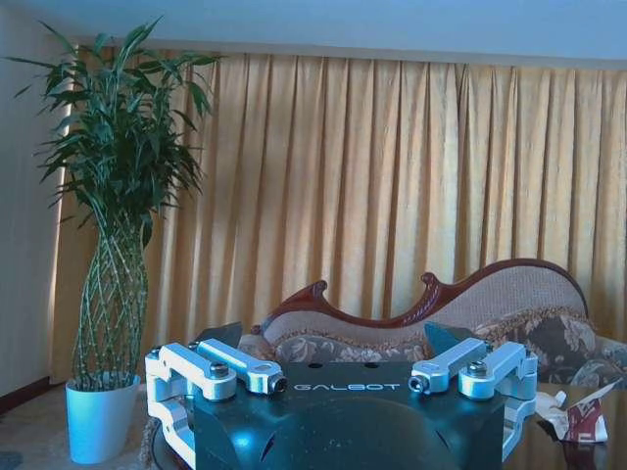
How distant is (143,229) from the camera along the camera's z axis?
2114 mm

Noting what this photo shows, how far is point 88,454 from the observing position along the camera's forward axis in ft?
5.835

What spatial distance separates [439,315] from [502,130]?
1.413 m

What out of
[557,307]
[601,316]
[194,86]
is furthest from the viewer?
[601,316]

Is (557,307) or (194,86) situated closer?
(557,307)

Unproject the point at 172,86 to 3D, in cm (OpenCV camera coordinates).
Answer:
(-76.6, -82.4, 206.4)

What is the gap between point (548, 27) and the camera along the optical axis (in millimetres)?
1999

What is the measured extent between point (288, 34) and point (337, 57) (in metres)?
0.452

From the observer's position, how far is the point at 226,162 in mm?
2608

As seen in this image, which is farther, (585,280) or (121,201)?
(585,280)

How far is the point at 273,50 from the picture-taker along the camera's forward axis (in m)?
2.542

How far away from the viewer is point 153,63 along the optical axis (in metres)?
1.930

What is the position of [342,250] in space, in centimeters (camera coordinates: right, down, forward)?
(17.9, 6.8, 257.2)

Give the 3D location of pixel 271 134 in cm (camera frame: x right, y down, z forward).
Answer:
(-29.3, -71.0, 260.2)

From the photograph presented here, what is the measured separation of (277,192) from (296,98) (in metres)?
0.648

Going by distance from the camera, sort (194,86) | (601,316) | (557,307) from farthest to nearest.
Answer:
1. (601,316)
2. (194,86)
3. (557,307)

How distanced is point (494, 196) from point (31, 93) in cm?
297.2

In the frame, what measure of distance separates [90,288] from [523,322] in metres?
2.009

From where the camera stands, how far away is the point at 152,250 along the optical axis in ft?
8.424

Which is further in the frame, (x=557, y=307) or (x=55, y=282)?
(x=55, y=282)

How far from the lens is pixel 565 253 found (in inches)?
98.65

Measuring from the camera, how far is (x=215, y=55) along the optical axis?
103.76 inches

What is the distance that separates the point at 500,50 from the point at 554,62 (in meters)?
0.461
